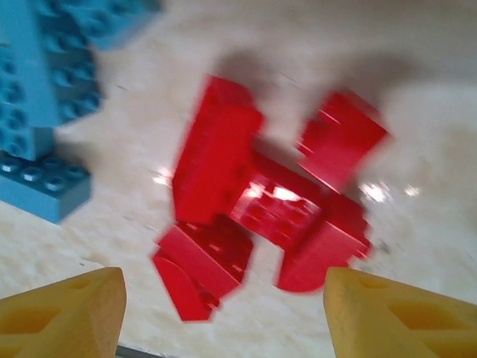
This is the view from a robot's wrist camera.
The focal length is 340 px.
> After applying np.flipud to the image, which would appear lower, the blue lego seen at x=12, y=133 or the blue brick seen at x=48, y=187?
The blue lego.
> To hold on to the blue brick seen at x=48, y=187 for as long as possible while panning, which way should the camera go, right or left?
Left.
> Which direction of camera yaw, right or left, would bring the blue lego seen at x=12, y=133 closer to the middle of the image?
Left.
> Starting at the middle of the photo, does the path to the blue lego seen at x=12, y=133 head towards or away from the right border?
Away from.
